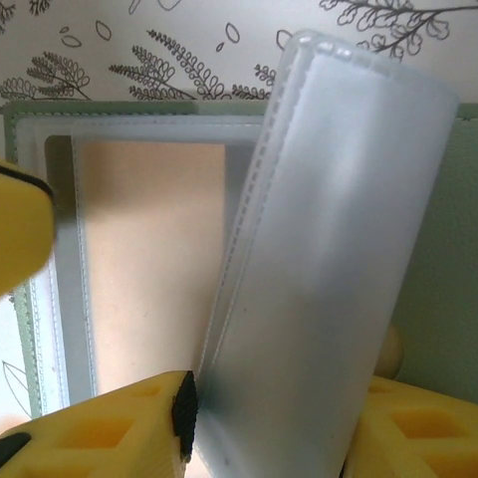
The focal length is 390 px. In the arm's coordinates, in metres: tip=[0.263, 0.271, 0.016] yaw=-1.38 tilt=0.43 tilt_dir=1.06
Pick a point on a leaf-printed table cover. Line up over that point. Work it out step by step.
Leaf-printed table cover: at (4, 50)
Where the gripper would land: (263, 386)
Error right in the image ≈ -0.074 m
Error up in the image ≈ 0.086 m
Image right, in the arm's axes = (cos(yaw), sin(yaw)) = (cos(-1.38), sin(-1.38)) = (0.190, -0.982)
Image up, in the arm's axes = (-sin(yaw), cos(yaw)) = (0.982, 0.190)
Move = error right × image right + error up × image up = -0.074 × (0.190, -0.982) + 0.086 × (0.982, 0.190) = (0.070, 0.089) m
Goal = tip + move = (0.263, 0.271) + (0.070, 0.089) = (0.333, 0.360) m
Distance to move = √(0.070² + 0.089²) = 0.113 m
Lined up before moving (within 0.02 m)? 0.113 ≥ 0.02, so no
